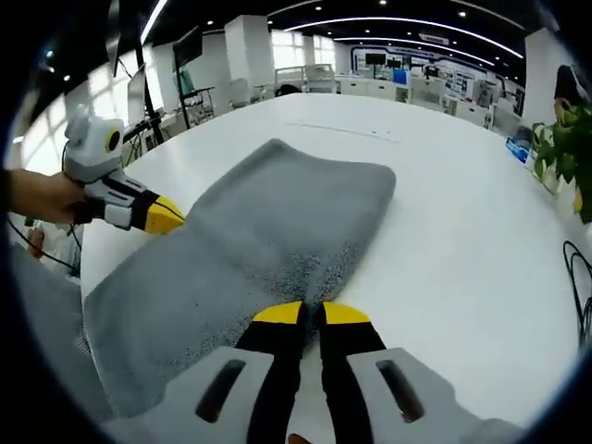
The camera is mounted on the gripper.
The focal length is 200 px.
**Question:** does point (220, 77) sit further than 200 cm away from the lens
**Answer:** yes

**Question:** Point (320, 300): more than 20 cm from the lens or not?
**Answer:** no

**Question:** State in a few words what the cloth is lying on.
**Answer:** A white table

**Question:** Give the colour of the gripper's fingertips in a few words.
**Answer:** Yellow

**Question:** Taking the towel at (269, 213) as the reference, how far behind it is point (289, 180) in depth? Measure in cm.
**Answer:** 3.9 cm

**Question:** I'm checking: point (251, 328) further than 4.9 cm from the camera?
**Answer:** yes

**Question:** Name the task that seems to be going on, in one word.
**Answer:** Folding

